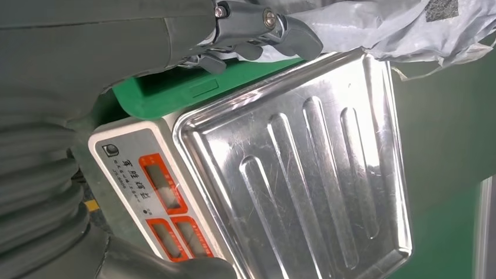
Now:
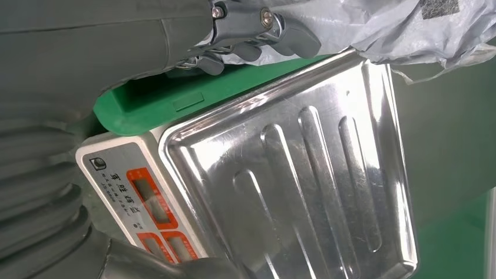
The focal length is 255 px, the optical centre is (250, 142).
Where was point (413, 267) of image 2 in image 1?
[408, 253]
